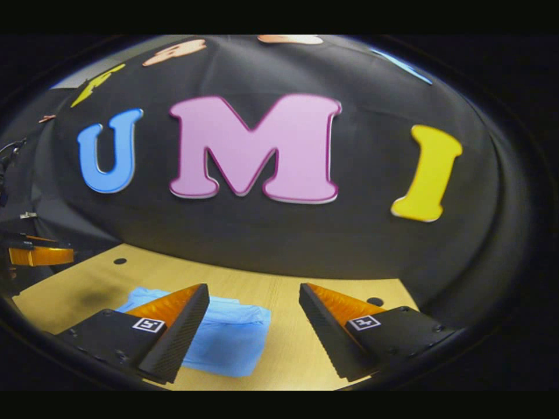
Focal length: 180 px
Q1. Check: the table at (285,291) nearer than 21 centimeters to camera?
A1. No.

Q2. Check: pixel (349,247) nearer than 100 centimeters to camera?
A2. Yes.

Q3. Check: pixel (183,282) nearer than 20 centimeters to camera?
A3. No.

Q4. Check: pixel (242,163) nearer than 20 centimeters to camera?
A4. No.

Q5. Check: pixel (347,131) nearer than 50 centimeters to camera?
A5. Yes.

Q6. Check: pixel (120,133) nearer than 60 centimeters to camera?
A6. Yes.

